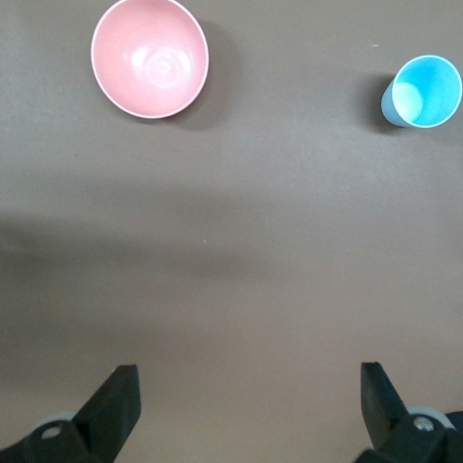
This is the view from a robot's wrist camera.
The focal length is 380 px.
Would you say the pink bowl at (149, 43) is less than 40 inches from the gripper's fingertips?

yes

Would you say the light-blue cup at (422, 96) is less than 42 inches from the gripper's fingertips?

yes

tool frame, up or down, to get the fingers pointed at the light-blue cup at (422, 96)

up

